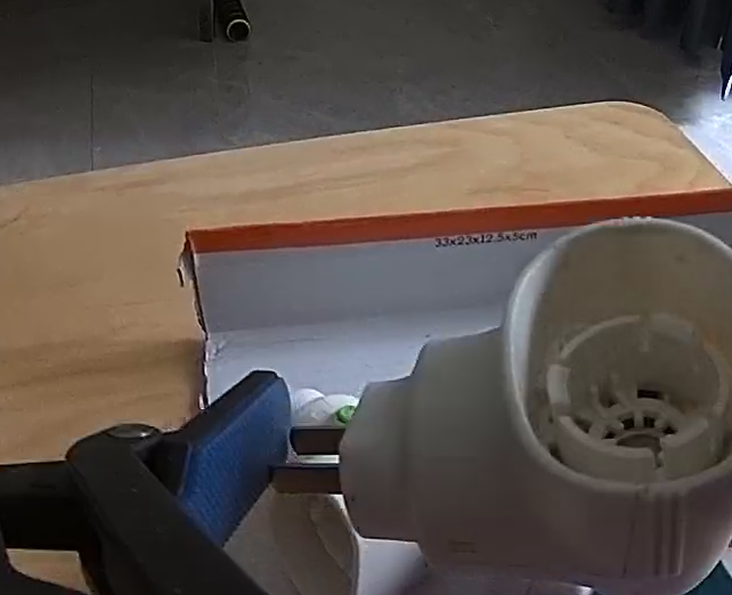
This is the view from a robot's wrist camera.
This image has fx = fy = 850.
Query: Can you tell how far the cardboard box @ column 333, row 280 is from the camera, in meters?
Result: 0.311 m or so.
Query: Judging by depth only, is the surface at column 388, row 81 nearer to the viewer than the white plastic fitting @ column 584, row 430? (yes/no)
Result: no
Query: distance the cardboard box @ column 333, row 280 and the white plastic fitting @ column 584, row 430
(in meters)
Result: roughly 0.199 m
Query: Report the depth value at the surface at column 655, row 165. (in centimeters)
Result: Close to 40.9 cm.
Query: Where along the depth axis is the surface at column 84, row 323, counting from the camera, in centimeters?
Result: The camera is 32.9 cm from the surface at column 84, row 323.
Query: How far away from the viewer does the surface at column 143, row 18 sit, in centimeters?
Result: Close to 132.7 cm.
